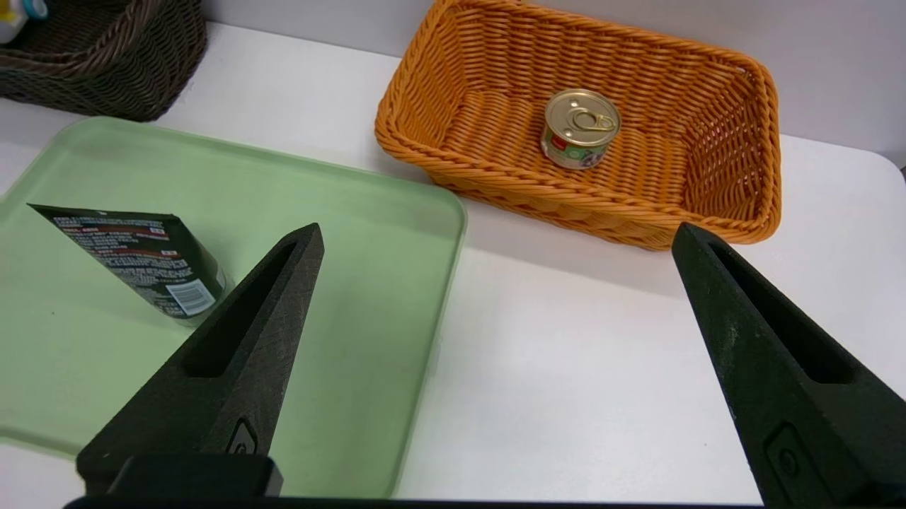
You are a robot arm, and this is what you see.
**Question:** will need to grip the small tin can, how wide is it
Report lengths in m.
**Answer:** 0.060 metres

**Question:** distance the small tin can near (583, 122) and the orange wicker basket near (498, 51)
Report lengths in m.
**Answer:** 0.111 metres

